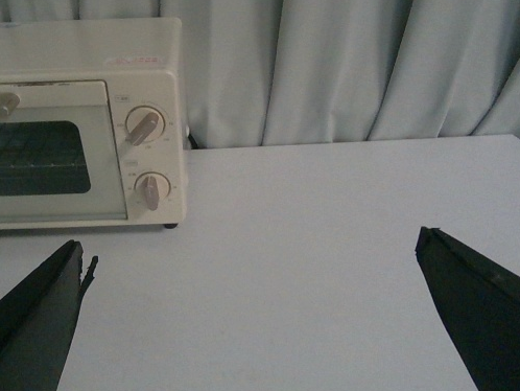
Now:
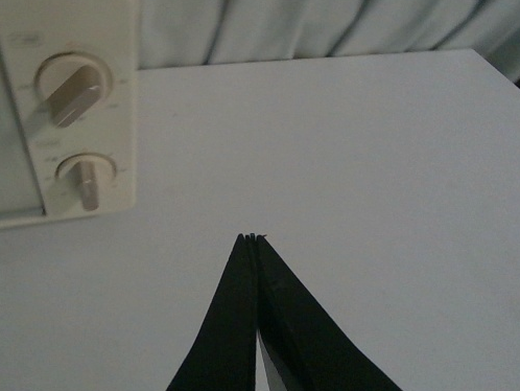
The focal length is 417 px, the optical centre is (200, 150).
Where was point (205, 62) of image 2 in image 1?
[260, 144]
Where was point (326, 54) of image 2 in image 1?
[363, 139]
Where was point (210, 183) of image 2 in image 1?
[247, 219]
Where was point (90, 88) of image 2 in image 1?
[151, 121]
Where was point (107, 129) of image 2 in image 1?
[164, 154]
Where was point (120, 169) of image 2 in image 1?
[173, 186]
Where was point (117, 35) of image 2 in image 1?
[167, 96]
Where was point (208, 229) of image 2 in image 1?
[239, 246]
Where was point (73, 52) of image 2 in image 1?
[145, 106]
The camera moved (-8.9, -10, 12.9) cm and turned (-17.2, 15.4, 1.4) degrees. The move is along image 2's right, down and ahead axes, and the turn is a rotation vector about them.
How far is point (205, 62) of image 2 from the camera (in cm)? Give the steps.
Same point in image 1: (260, 144)
Lens distortion: small
Without the rotation = (260, 144) rotated by (17.2, -15.4, -1.4) degrees = (145, 14)
Disparity in x = 145 - 205 = -60 px
Pixels from centre = 145 - 200 = -55 px
Depth = (focal length * move right - pixels from centre * move ahead) / disparity = (417 * (-8.9) - (-55) * 12.9) / (-60) = (-3711.3 - (-709.5)) / (-60) = -3001.8 / (-60) = 50.0 cm
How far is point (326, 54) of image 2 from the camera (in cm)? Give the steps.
Same point in image 1: (363, 139)
Lens distortion: small
Without the rotation = (363, 139) rotated by (17.2, -15.4, -1.4) degrees = (246, 10)
Disparity in x = 246 - 326 = -80 px
Pixels from centre = 246 - 200 = 46 px
Depth = (focal length * move right - pixels from centre * move ahead) / disparity = (417 * (-8.9) - 46 * 12.9) / (-80) = (-3711.3 - 593.4) / (-80) = -4304.7 / (-80) = 53.8 cm
